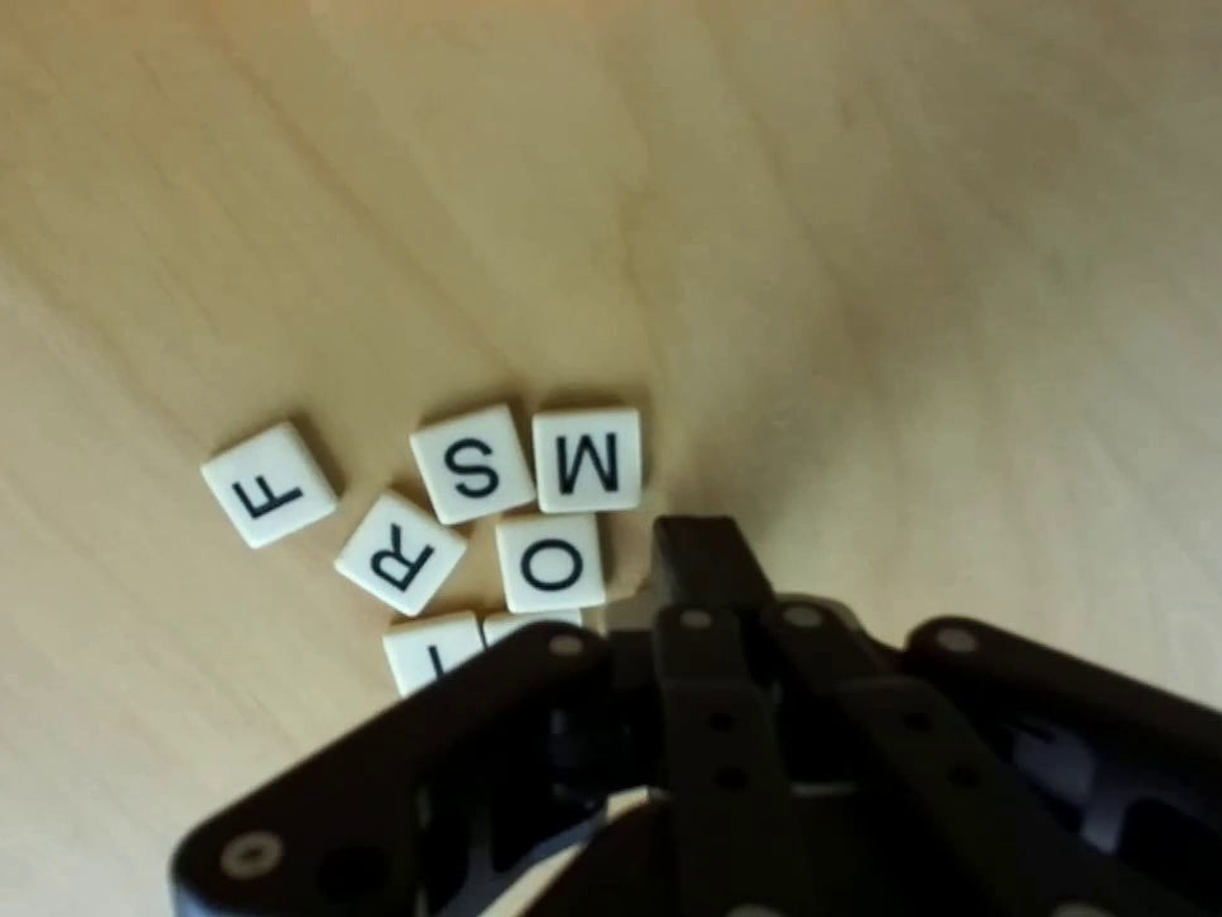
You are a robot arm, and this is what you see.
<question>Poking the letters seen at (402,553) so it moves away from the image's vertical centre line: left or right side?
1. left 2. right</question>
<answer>2. right</answer>
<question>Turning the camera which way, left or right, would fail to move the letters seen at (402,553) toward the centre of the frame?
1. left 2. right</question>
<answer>2. right</answer>
